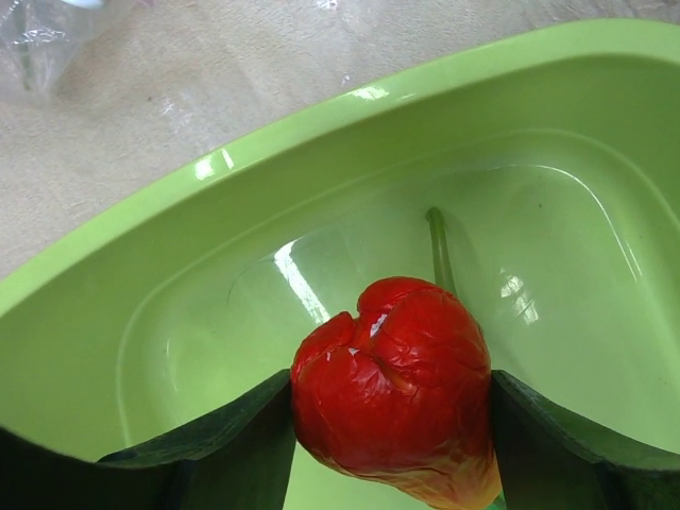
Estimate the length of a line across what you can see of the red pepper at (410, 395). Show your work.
True size ≈ 5.0 cm
Edges: (292, 406), (488, 389)
Size in the image = √((488 - 292)² + (406 - 389)²) = 197 px
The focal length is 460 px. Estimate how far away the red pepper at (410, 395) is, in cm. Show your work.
Distance from the camera = focal length × true size / size in the image = 460 × 5.0 / 197 = 11.7 cm
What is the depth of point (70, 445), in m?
0.179
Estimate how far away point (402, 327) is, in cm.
11.5
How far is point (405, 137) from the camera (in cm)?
14.3
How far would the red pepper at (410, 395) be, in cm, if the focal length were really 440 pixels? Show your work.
Distance from the camera = focal length × true size / size in the image = 440 × 5.0 / 197 = 11.2 cm
